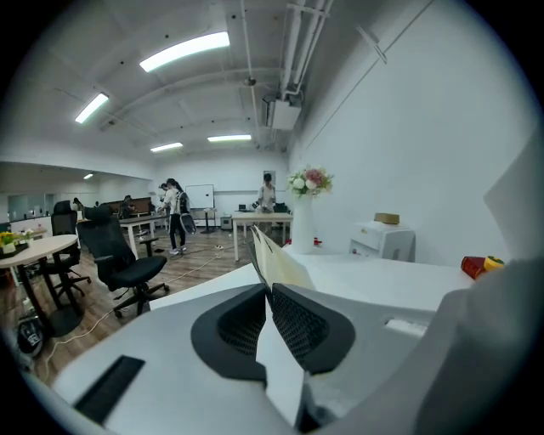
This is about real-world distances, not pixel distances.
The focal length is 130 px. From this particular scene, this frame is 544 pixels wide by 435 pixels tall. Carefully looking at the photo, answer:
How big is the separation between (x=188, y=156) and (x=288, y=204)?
474.7cm

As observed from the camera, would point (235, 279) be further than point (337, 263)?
No

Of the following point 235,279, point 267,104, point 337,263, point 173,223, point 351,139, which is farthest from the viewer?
point 173,223

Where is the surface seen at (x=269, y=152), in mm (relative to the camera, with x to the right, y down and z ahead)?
(-118, -2770, 5110)

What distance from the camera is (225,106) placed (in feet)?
8.976

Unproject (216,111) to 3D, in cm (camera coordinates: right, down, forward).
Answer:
(-158.3, -303.4, 289.1)

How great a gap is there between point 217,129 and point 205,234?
3.619 metres

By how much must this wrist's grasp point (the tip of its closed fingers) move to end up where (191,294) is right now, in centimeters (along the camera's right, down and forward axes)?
(-21.2, 14.3, 15.9)

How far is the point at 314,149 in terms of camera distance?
2201mm

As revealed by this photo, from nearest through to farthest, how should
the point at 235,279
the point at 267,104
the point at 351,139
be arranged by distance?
the point at 235,279 → the point at 351,139 → the point at 267,104

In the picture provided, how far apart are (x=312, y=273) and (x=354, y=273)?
135mm

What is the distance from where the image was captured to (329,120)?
1502 mm

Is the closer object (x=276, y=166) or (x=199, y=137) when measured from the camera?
(x=199, y=137)

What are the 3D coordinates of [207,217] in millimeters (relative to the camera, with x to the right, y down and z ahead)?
(-2566, -24, 4855)

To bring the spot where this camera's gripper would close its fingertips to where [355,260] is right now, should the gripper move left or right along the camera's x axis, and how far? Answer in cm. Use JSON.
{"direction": "right", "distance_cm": 31.2}

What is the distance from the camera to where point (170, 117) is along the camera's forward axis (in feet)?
8.748

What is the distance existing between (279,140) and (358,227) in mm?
4750

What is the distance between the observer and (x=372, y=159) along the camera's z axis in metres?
0.867

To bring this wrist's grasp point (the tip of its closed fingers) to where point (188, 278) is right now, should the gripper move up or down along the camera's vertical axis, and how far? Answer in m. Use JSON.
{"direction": "down", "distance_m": 0.807}

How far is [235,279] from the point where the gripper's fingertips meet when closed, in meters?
0.302

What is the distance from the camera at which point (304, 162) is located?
2860 mm

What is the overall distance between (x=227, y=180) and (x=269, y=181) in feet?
8.901

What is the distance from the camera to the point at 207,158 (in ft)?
15.778

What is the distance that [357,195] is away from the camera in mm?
1119

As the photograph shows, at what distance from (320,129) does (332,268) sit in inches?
88.92

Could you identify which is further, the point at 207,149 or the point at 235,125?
the point at 207,149

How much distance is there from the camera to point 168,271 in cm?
162.9
